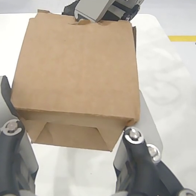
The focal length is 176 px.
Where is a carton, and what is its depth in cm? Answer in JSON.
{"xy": [77, 68], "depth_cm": 11.5}
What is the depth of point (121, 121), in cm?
10.0
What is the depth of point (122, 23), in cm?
13.7
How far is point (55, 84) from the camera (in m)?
0.108
